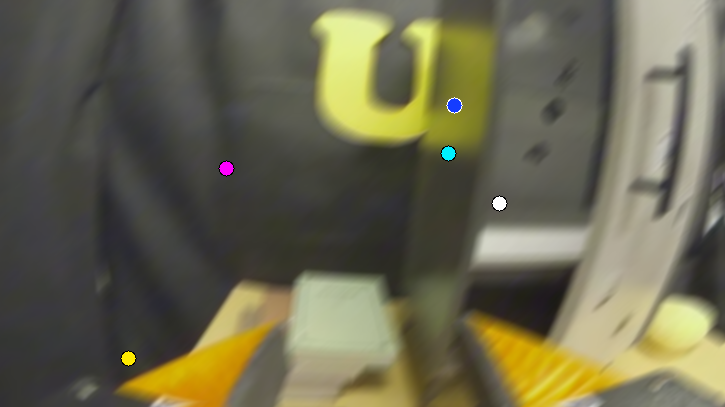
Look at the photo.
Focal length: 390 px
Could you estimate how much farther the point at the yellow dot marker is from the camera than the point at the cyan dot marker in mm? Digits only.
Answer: 354
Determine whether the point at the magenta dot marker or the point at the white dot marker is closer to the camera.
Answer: point at the white dot marker
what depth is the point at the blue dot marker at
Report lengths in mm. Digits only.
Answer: 523
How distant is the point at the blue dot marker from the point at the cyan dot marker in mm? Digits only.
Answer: 80
